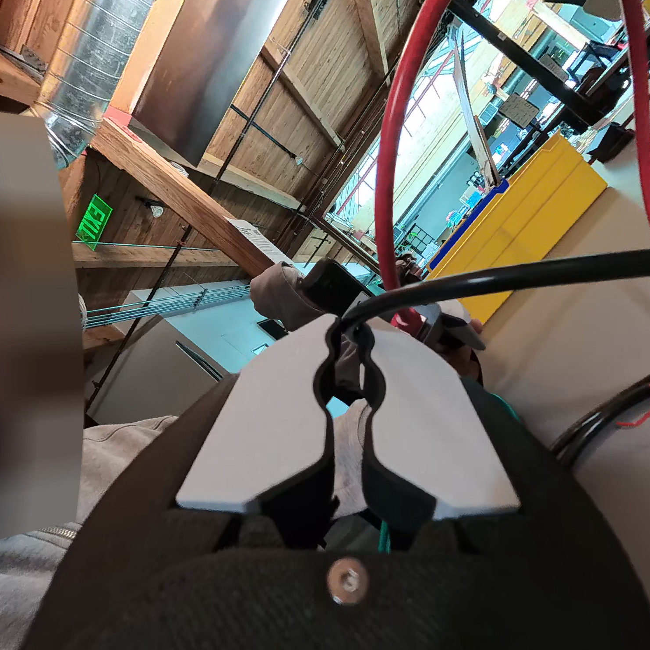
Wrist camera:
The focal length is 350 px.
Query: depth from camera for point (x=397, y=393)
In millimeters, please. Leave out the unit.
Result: 88
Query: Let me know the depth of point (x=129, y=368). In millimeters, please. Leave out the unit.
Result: 4821
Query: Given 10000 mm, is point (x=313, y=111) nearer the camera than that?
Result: Yes.
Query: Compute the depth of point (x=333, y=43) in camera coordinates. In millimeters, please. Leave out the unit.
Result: 4519
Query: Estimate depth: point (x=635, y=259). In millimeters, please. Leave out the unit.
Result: 73
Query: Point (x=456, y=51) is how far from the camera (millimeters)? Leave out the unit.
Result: 1101
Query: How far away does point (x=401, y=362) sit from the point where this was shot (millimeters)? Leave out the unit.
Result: 100
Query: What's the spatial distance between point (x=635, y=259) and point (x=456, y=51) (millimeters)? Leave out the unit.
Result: 1364
